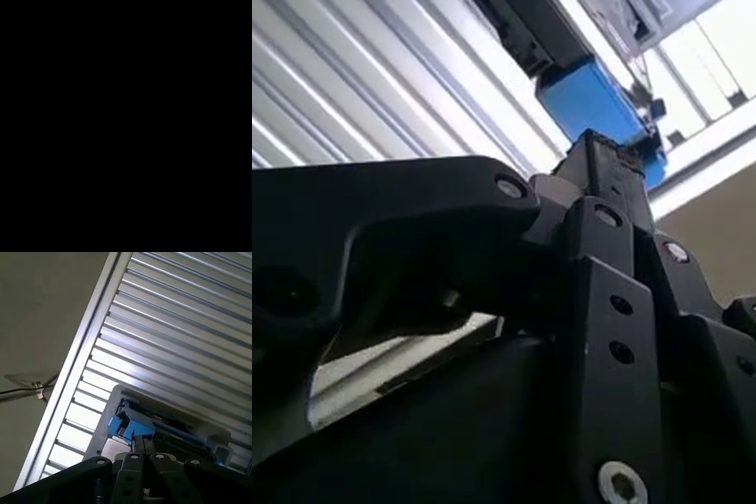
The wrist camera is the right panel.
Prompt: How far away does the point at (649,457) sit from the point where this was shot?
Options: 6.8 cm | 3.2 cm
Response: 6.8 cm

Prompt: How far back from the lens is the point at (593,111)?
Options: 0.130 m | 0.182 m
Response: 0.182 m

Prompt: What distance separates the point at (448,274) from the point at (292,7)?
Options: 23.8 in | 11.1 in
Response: 11.1 in

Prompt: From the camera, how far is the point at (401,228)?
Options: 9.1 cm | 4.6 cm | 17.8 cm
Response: 9.1 cm

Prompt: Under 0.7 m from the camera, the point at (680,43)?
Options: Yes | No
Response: Yes

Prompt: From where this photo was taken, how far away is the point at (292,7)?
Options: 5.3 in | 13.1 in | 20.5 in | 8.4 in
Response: 13.1 in

